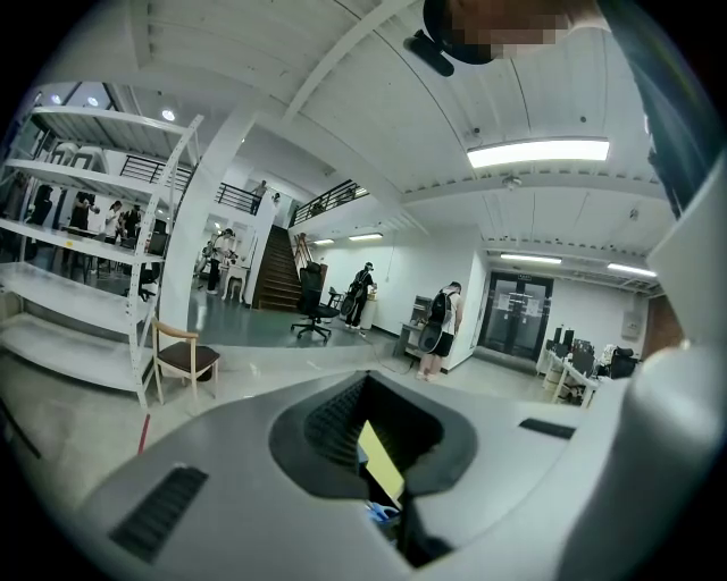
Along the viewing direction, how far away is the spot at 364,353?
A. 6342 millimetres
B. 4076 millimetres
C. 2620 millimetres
C.
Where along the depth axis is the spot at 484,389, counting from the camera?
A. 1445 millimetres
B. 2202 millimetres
B.
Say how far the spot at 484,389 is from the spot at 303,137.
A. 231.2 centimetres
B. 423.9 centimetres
B.
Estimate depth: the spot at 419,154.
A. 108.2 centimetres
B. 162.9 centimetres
B.
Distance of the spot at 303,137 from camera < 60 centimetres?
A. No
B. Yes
A.
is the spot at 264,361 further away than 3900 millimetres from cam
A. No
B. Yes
A.
